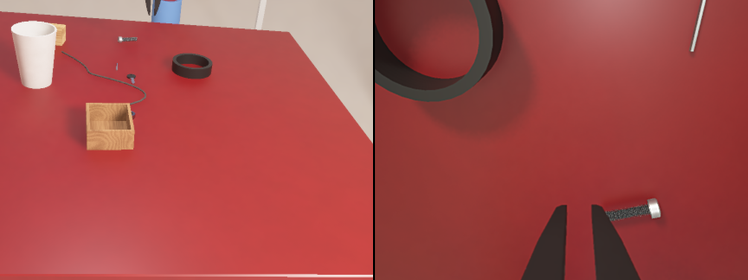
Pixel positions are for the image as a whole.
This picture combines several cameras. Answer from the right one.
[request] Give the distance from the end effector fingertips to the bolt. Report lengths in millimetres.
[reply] About 148 millimetres
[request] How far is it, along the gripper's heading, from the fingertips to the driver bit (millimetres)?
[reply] About 103 millimetres
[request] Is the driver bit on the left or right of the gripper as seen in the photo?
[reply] Right
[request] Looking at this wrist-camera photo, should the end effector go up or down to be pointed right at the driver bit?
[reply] Up
